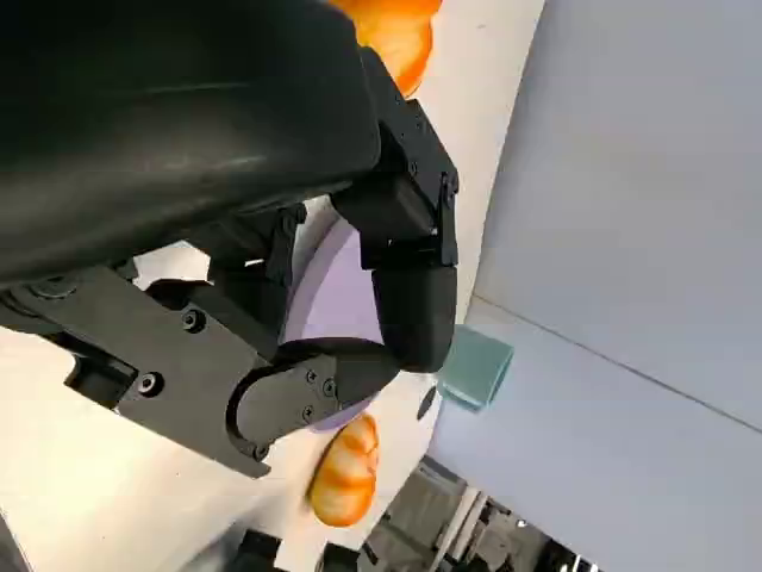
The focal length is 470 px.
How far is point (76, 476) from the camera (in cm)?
19.2
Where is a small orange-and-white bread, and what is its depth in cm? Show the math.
Position in the image: (342, 489)
Endpoints: (329, 525), (371, 416)
Span in the image = √((371 − 329)² + (525 − 416)²) = 117 px
True span ≈ 9.9 cm
Depth = focal length × true span ÷ span in the image = 470 × 9.9 ÷ 117 = 39.8 cm
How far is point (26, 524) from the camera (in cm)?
18.0
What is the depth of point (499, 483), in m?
0.719
